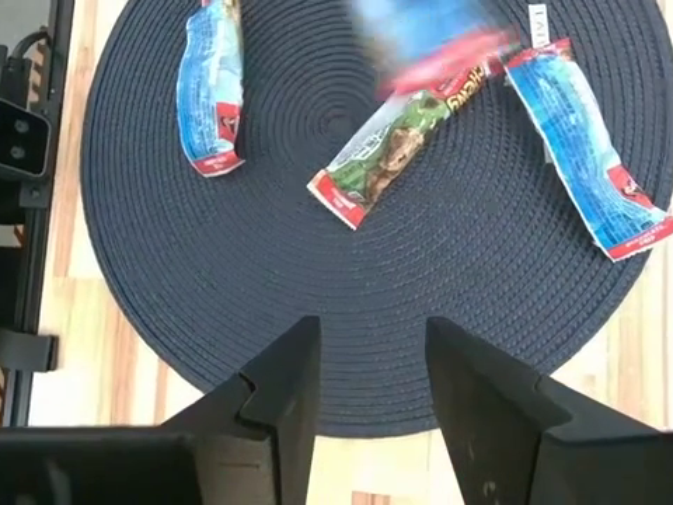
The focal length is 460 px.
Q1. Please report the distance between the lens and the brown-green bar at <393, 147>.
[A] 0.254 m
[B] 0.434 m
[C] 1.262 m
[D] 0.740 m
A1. A

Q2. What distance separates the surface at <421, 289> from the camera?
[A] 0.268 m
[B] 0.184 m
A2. A

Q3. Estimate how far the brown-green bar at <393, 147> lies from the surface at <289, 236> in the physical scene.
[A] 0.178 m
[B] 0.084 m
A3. B

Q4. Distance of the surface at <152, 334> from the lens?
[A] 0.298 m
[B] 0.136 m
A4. A

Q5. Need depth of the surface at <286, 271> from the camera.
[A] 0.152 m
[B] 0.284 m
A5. B

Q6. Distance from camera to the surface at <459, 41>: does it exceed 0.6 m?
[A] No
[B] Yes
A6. A

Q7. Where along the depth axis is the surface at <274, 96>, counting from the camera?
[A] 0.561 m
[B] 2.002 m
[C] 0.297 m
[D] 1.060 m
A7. C

